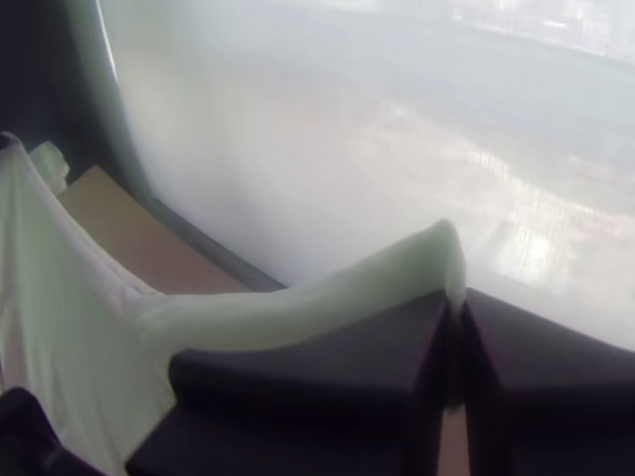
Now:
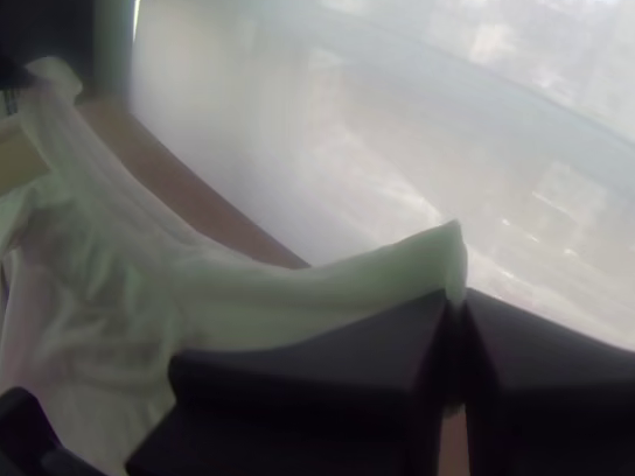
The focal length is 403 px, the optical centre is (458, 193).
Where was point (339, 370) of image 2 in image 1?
on the gripper
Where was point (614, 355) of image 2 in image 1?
on the gripper
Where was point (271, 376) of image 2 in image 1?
on the gripper
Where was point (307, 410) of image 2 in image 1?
on the gripper
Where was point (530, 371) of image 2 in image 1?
on the gripper
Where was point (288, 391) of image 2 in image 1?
on the gripper
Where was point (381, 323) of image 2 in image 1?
on the gripper
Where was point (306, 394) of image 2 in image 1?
on the gripper
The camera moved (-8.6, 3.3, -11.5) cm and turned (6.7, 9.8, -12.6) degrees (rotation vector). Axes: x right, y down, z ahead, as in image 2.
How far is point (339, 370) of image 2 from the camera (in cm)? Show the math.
In image 1: it moves with the camera, so can't triangulate
Depth by eye ≈ 4.6 cm
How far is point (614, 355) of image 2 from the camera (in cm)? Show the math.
In image 1: it moves with the camera, so can't triangulate
Depth by eye ≈ 5.0 cm
